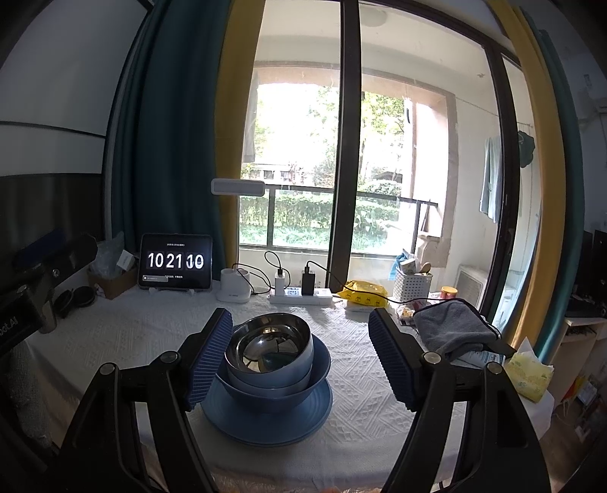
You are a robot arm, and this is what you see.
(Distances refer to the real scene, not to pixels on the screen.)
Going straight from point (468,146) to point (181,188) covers 253cm.
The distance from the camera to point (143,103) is 55cm.
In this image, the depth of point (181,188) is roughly 68cm.
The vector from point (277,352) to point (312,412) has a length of 11cm.
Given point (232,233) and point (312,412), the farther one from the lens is point (232,233).
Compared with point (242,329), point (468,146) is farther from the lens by 146cm.
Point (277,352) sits 28cm from the camera.
